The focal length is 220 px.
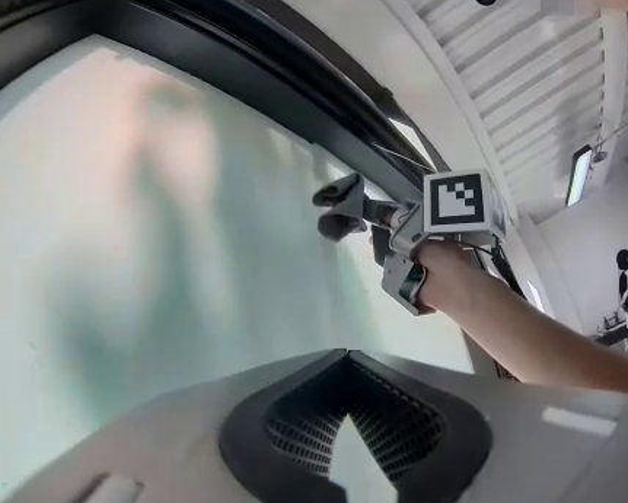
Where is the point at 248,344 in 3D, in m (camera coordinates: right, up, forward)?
(-0.053, -0.074, 0.167)

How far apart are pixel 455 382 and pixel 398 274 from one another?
183mm

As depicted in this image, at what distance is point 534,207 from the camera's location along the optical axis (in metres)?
2.225

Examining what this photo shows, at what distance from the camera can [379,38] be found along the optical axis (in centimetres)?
75.8

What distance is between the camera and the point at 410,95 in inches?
39.64

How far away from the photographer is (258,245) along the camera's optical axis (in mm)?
212

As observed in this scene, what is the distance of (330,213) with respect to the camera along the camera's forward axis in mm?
279

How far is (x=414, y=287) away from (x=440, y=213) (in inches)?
3.50

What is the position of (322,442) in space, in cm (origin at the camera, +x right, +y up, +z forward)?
(0.2, -9.0, 8.6)

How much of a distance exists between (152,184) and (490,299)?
33.8 cm

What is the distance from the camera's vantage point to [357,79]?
0.937 m

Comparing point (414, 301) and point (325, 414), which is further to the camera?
point (414, 301)

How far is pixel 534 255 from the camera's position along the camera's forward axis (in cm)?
224.4

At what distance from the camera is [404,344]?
0.286m

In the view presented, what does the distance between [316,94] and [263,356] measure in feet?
1.055

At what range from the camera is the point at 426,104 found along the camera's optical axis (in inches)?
41.28

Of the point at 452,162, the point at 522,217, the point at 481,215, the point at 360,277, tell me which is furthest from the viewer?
the point at 522,217

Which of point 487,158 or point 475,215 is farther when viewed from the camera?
point 487,158

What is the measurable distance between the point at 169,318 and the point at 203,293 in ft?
0.102

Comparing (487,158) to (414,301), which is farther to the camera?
(487,158)

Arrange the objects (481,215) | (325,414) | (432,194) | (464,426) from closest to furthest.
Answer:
(464,426)
(325,414)
(481,215)
(432,194)

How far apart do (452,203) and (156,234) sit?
0.260 m

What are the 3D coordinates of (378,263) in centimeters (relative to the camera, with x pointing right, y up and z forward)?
(8.9, -1.7, 29.8)
